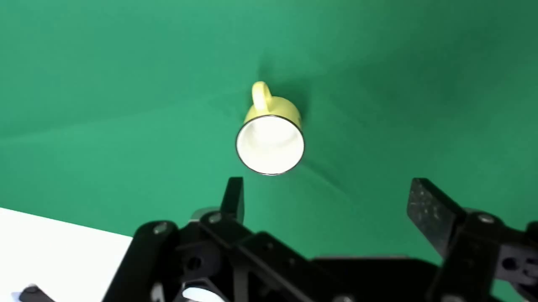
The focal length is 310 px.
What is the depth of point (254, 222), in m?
0.62
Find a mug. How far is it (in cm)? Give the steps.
Pixel: (270, 142)
Edge pixels: (261, 174), (284, 98)
Size in the image = sqrt((284 - 261)**2 + (174 - 98)**2) = 79 px
Physical size ~ 11.8 cm
Distance = focal length * physical size / size in the image = 310 * 11.8 / 79 = 46.3 cm
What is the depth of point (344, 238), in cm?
63.0
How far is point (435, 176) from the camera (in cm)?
53.3
